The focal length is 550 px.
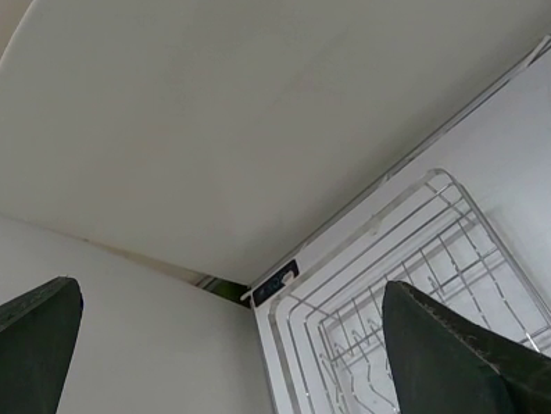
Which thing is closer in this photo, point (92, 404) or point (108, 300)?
point (92, 404)

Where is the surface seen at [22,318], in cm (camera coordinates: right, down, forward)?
(-5.3, 2.3, 11.1)

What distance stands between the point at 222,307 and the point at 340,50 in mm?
491

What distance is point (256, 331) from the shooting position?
93.2 centimetres

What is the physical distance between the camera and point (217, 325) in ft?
2.976

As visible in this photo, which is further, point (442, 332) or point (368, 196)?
point (368, 196)

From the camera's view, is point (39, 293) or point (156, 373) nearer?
point (39, 293)

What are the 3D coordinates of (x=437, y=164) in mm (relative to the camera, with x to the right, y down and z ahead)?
(225, -58, 771)

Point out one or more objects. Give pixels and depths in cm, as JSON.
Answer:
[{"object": "rack", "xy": [425, 266], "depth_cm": 72.4}]

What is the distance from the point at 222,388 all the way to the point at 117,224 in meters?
0.298

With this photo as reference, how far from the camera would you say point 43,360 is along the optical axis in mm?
121

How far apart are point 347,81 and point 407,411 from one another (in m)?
0.609

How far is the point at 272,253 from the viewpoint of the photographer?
0.929 m

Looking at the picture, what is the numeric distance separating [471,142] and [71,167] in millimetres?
525

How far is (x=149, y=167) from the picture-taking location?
0.716 m

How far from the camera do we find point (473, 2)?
2.149 feet

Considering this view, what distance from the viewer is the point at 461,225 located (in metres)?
0.707

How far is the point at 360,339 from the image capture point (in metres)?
0.754
